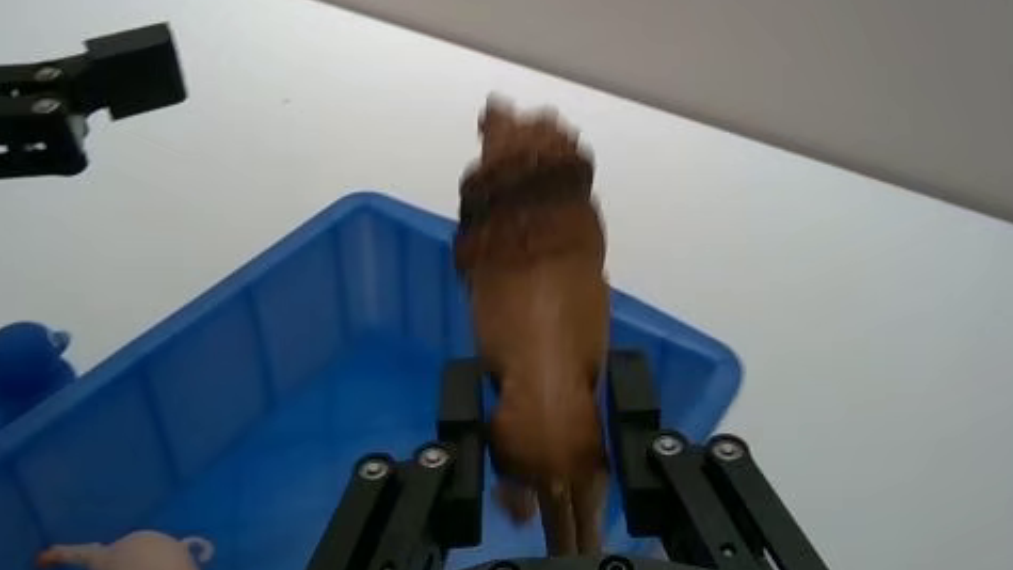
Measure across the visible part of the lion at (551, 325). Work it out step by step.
Physical size ≈ 2.7 cm
Edge pixels: (474, 330), (608, 322)
Apparent size = √((608 − 474)² + (330 − 322)²) = 134 px
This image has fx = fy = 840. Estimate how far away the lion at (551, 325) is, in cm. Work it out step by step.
Depth = focal length × physical size / apparent size = 840 × 2.7 / 134 = 16.9 cm
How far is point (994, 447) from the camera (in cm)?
34.7
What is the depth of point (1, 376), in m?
0.316
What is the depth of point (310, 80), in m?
0.579
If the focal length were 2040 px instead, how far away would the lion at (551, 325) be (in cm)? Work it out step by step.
Depth = focal length × physical size / apparent size = 2040 × 2.7 / 134 = 41.1 cm
